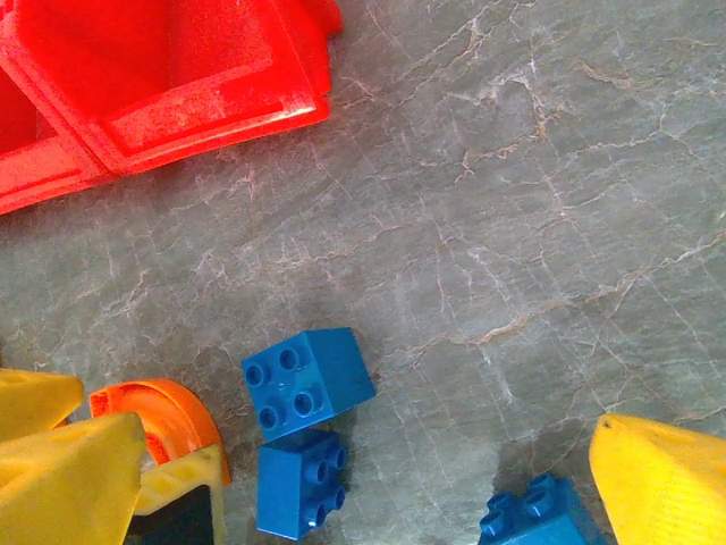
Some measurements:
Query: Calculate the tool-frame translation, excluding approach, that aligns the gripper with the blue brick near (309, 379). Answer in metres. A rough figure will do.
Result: Left by 0.02 m, down by 0.03 m.
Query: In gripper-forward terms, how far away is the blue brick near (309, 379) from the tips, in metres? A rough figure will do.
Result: Approx. 0.06 m.
